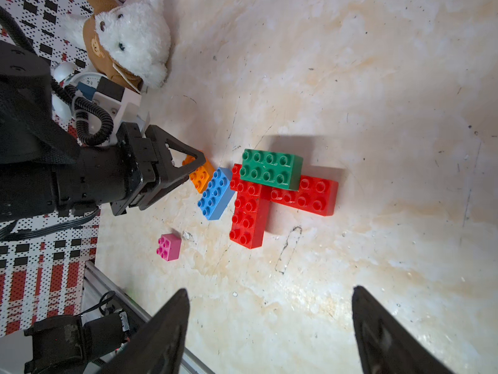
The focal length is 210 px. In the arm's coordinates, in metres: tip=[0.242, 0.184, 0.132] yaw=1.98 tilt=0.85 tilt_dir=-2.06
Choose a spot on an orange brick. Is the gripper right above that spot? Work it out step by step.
Orange brick: pixel (200, 177)
Spot straight below the gripper: (344, 262)
Error right in the picture ≈ -0.191 m
Error up in the picture ≈ 0.093 m
Picture right, in the arm's axes = (cos(yaw), sin(yaw)) = (cos(1.98), sin(1.98)) = (-0.398, 0.917)
Picture up, in the arm's axes = (-sin(yaw), cos(yaw)) = (-0.917, -0.398)
Move = error right × picture right + error up × picture up = -0.191 × (-0.398, 0.917) + 0.093 × (-0.917, -0.398) = (-0.009, -0.212) m
New position = tip + move = (0.242, 0.184) + (-0.009, -0.212) = (0.233, -0.028) m
Distance to move = √((-0.009)² + (-0.212)²) = 0.212 m
Lined up (within 0.02 m)? 0.212 ≥ 0.02, so no
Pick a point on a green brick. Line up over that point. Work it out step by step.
Green brick: pixel (273, 169)
Spot straight below the gripper: (344, 262)
Error right in the picture ≈ -0.053 m
Error up in the picture ≈ 0.082 m
Picture right, in the arm's axes = (cos(yaw), sin(yaw)) = (cos(1.98), sin(1.98)) = (-0.398, 0.917)
Picture up, in the arm's axes = (-sin(yaw), cos(yaw)) = (-0.917, -0.398)
Move = error right × picture right + error up × picture up = -0.053 × (-0.398, 0.917) + 0.082 × (-0.917, -0.398) = (-0.054, -0.081) m
New position = tip + move = (0.242, 0.184) + (-0.054, -0.081) = (0.188, 0.103) m
Distance to move = √((-0.054)² + (-0.081)²) = 0.097 m
Already lined up (within 0.02 m)? 0.097 ≥ 0.02, so no
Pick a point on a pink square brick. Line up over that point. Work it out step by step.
Pink square brick: pixel (169, 242)
Spot straight below the gripper: (344, 262)
Error right in the picture ≈ -0.270 m
Error up in the picture ≈ 0.003 m
Picture right, in the arm's axes = (cos(yaw), sin(yaw)) = (cos(1.98), sin(1.98)) = (-0.398, 0.917)
Picture up, in the arm's axes = (-sin(yaw), cos(yaw)) = (-0.917, -0.398)
Move = error right × picture right + error up × picture up = -0.270 × (-0.398, 0.917) + 0.003 × (-0.917, -0.398) = (0.105, -0.249) m
New position = tip + move = (0.242, 0.184) + (0.105, -0.249) = (0.347, -0.065) m
Distance to move = √(0.105² + (-0.249)²) = 0.270 m
Already lined up (within 0.02 m)? 0.270 ≥ 0.02, so no
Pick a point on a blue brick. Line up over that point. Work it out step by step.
Blue brick: pixel (217, 195)
Spot straight below the gripper: (344, 262)
Error right in the picture ≈ -0.150 m
Error up in the picture ≈ 0.065 m
Picture right, in the arm's axes = (cos(yaw), sin(yaw)) = (cos(1.98), sin(1.98)) = (-0.398, 0.917)
Picture up, in the arm's axes = (-sin(yaw), cos(yaw)) = (-0.917, -0.398)
Move = error right × picture right + error up × picture up = -0.150 × (-0.398, 0.917) + 0.065 × (-0.917, -0.398) = (0.000, -0.163) m
New position = tip + move = (0.242, 0.184) + (0.000, -0.163) = (0.242, 0.021) m
Distance to move = √(0.000² + (-0.163)²) = 0.163 m
Already lined up (within 0.02 m)? 0.163 ≥ 0.02, so no
